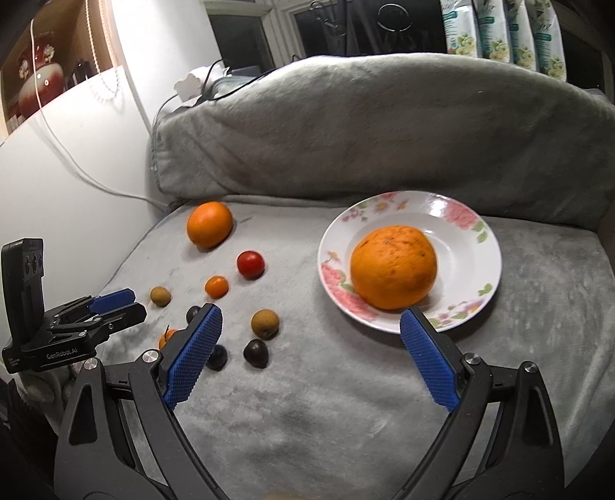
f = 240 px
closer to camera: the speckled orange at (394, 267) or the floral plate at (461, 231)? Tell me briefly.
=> Going with the speckled orange.
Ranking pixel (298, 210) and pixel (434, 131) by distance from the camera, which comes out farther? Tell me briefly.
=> Pixel (298, 210), I'd say.
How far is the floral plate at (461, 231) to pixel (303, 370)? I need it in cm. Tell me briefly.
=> Straight line: 20.5 centimeters.
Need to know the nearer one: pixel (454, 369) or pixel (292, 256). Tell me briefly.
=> Pixel (454, 369) is closer to the camera.
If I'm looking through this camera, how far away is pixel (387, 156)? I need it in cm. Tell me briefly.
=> Roughly 24.7 centimeters from the viewpoint.
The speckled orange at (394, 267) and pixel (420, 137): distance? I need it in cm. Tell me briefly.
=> The distance is about 15.6 centimeters.
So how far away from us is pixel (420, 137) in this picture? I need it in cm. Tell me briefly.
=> Around 21.7 centimeters.
